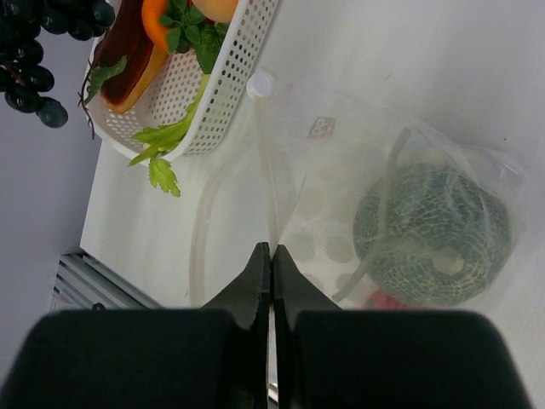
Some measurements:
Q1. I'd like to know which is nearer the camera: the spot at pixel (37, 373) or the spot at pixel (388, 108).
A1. the spot at pixel (37, 373)

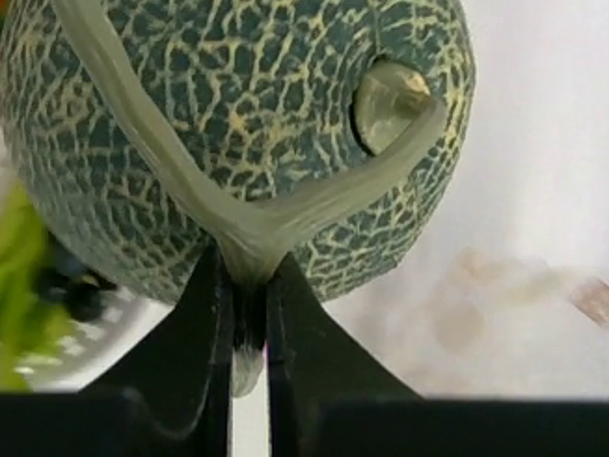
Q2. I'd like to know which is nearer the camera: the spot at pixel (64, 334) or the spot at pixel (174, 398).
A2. the spot at pixel (174, 398)

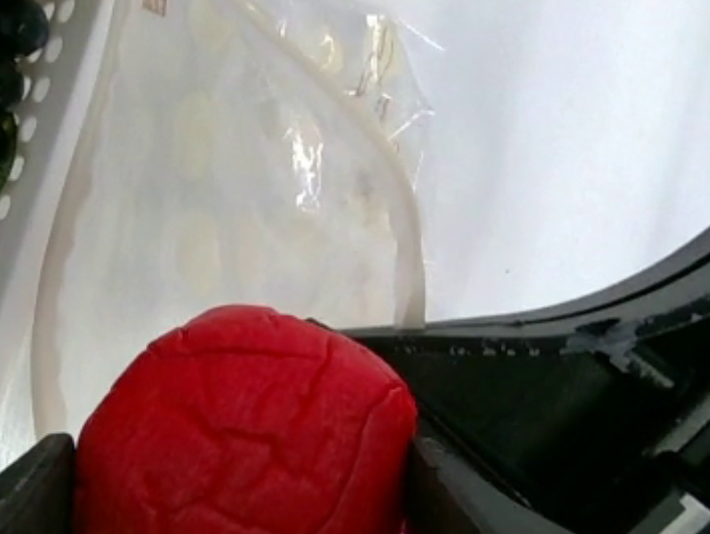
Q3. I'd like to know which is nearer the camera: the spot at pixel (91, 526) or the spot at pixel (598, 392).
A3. the spot at pixel (91, 526)

